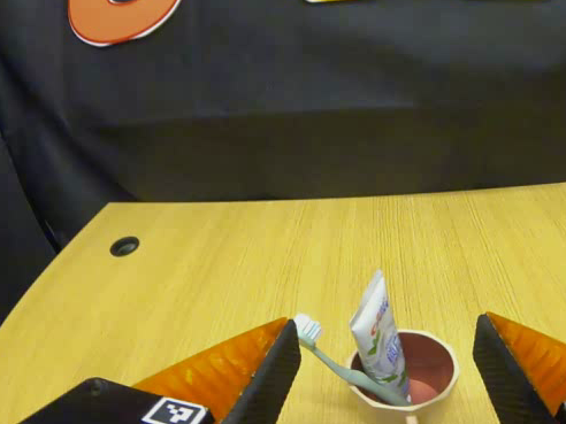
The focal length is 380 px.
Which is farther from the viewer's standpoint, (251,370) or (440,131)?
(440,131)

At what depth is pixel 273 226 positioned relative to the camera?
53.8cm

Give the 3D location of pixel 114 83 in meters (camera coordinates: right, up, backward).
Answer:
(-0.285, 0.215, -0.514)

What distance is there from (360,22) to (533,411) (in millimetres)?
460

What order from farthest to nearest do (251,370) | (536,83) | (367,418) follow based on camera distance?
(536,83), (367,418), (251,370)

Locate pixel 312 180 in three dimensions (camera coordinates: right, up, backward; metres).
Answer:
(0.043, 0.053, -0.549)

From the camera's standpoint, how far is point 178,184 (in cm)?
60.9

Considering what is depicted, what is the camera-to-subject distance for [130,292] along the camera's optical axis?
0.454 m

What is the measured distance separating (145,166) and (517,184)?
1.990 feet

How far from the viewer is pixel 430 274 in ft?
1.282

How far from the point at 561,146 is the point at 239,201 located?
519 mm

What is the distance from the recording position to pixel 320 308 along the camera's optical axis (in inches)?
15.17

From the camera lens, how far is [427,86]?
41.2 cm

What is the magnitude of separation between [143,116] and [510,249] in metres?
0.564

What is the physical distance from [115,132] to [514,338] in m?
0.618

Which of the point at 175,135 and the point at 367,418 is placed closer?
the point at 367,418

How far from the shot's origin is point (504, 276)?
353 mm

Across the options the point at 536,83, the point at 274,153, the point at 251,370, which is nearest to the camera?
the point at 251,370

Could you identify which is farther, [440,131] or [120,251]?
[120,251]

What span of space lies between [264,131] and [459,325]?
37.6cm

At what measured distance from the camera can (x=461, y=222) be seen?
1.499 feet

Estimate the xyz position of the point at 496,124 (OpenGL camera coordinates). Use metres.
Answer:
(0.283, 0.133, -0.420)

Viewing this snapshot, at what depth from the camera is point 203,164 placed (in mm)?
571
